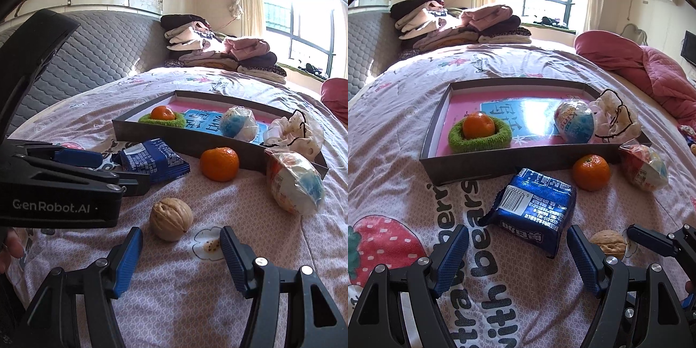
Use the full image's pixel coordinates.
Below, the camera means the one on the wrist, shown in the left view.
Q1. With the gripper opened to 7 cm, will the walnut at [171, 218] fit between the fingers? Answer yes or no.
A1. yes

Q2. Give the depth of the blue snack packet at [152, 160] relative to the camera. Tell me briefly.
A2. Around 14.6 cm.

